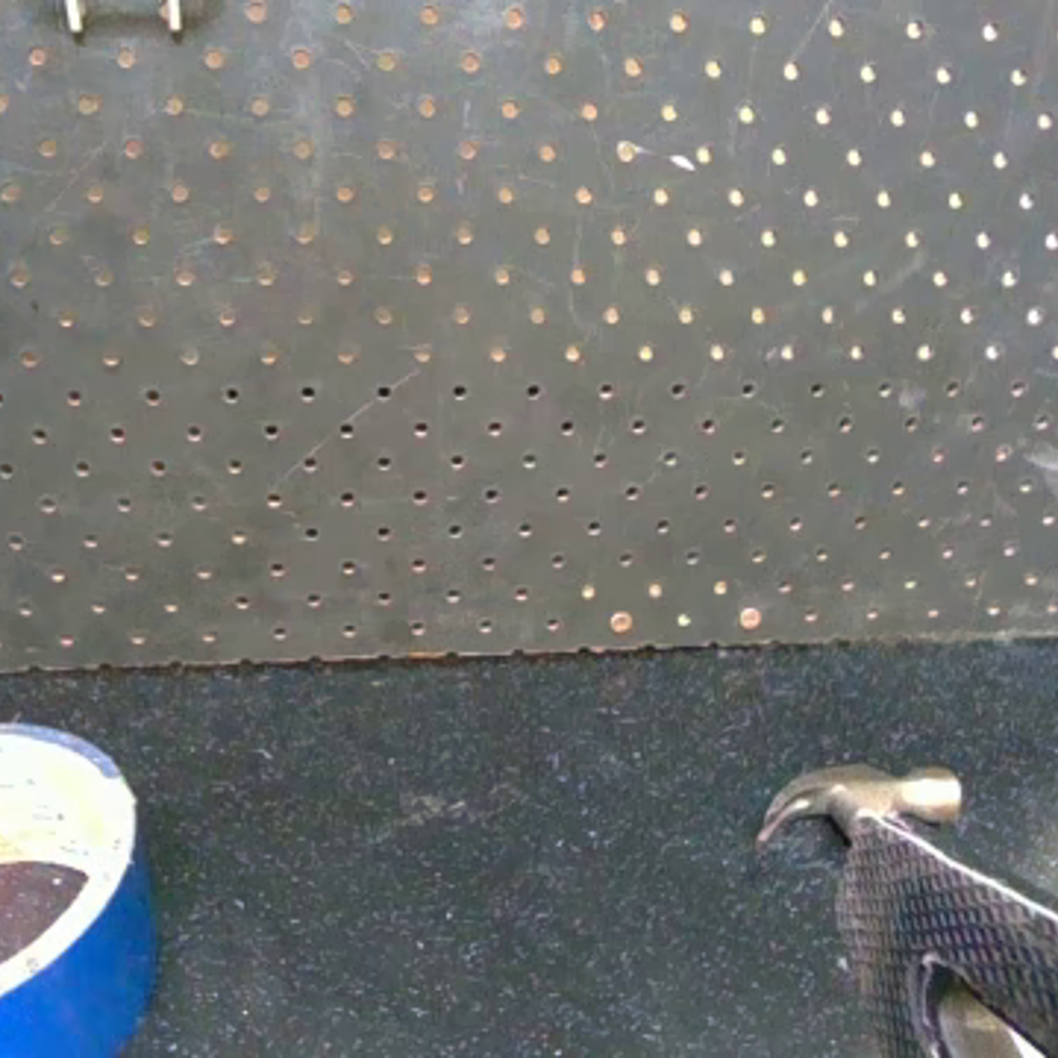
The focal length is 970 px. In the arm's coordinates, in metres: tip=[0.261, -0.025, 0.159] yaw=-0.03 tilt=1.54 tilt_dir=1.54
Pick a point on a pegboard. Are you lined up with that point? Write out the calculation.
Pegboard: at (327, 327)
Going straight down, the gripper lands: below the picture
Gap right in the picture ~ -0.031 m
Gap up in the picture ~ 0.251 m
Picture right, in the arm's axes = (cos(yaw), sin(yaw)) = (cos(-0.03), sin(-0.03)) = (1.000, -0.030)
Picture up, in the arm's axes = (-sin(yaw), cos(yaw)) = (0.030, 1.000)
Move = gap right * picture right + gap up * picture up = -0.031 * (1.000, -0.030) + 0.251 * (0.030, 1.000) = (-0.023, 0.252) m
New position = tip + move = (0.261, -0.025) + (-0.023, 0.252) = (0.238, 0.227) m
Length of the move = sqrt((-0.023)**2 + 0.252**2) = 0.253 m
Lined up (within 0.02 m)? 0.253 >= 0.02, so no
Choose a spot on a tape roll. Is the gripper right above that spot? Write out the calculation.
Tape roll: at (19, 789)
Going straight down, the gripper lands: below the picture
Gap right in the picture ~ -0.106 m
Gap up in the picture ~ 0.122 m
Picture right, in the arm's axes = (cos(yaw), sin(yaw)) = (cos(-0.03), sin(-0.03)) = (1.000, -0.030)
Picture up, in the arm's axes = (-sin(yaw), cos(yaw)) = (0.030, 1.000)
Move = gap right * picture right + gap up * picture up = -0.106 * (1.000, -0.030) + 0.122 * (0.030, 1.000) = (-0.102, 0.125) m
New position = tip + move = (0.261, -0.025) + (-0.102, 0.125) = (0.159, 0.100) m
Length of the move = sqrt((-0.102)**2 + 0.125**2) = 0.161 m
Lined up (within 0.02 m)? 0.161 >= 0.02, so no
